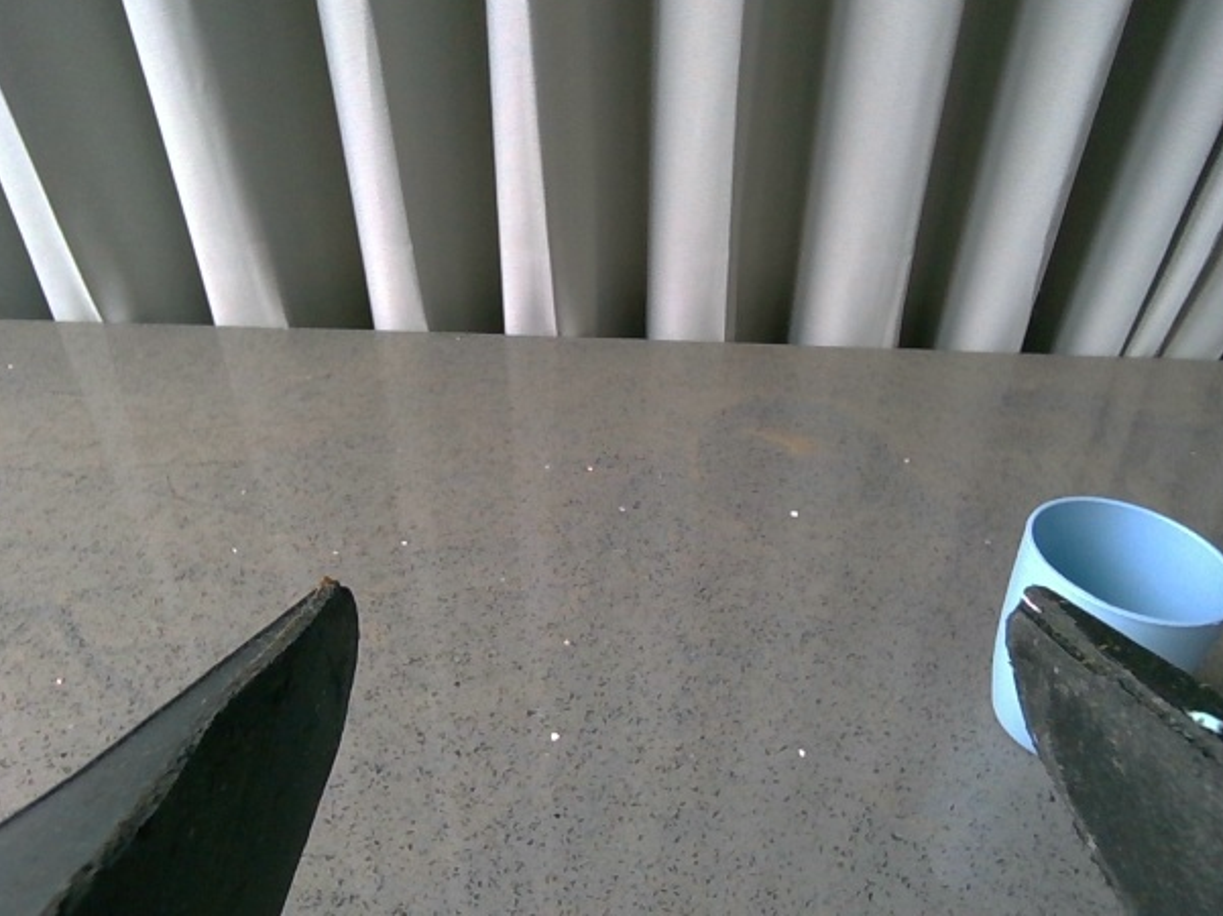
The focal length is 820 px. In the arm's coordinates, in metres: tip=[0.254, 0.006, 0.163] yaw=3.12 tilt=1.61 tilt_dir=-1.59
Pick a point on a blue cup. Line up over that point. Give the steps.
Blue cup: at (1116, 558)
Going straight down, the gripper lands: below the picture
Offset right in the picture ≈ 0.228 m
Offset up in the picture ≈ 0.216 m
Picture right, in the arm's axes = (cos(yaw), sin(yaw)) = (cos(3.12), sin(3.12)) = (-1.000, 0.022)
Picture up, in the arm's axes = (-sin(yaw), cos(yaw)) = (-0.022, -1.000)
Move = offset right × picture right + offset up × picture up = 0.228 × (-1.000, 0.022) + 0.216 × (-0.022, -1.000) = (-0.233, -0.211) m
Target = tip + move = (0.254, 0.006) + (-0.233, -0.211) = (0.021, -0.205) m
Distance to move = √((-0.233)² + (-0.211)²) = 0.314 m
Lined up to begin with (within 0.02 m)? 0.314 ≥ 0.02, so no
